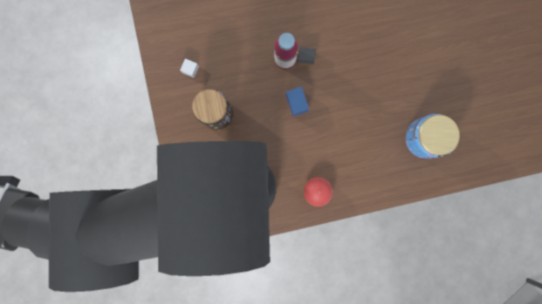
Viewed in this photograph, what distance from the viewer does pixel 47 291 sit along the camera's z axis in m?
1.945

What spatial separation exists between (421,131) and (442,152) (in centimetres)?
5.9

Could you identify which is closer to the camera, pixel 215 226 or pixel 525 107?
pixel 215 226

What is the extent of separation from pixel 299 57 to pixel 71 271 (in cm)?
64.6

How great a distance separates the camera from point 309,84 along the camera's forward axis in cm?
107.3

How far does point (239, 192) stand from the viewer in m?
0.427

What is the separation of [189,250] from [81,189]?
5.531 ft

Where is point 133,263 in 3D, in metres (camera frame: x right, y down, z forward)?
(-0.169, 0.137, 0.614)

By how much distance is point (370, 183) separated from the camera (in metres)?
1.062

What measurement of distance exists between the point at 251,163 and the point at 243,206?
0.130 feet

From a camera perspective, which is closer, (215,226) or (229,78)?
(215,226)

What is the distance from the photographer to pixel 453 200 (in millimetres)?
1942

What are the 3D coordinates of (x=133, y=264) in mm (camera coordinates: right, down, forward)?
(-169, 138, 616)

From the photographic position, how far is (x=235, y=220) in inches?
16.69

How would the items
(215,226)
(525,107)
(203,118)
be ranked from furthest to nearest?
(525,107)
(203,118)
(215,226)

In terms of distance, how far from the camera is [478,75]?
1.070 metres

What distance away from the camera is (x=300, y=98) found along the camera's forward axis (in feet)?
3.349
